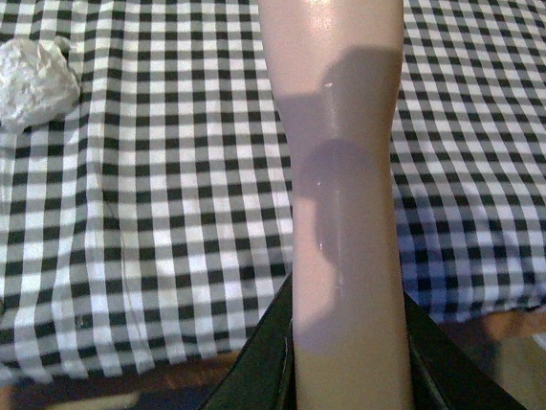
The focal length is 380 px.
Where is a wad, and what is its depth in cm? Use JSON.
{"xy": [33, 79], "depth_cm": 25.1}
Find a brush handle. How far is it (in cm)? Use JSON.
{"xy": [334, 157], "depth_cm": 8.0}
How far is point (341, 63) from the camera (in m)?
0.085
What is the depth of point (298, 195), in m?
0.083
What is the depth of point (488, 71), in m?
0.350
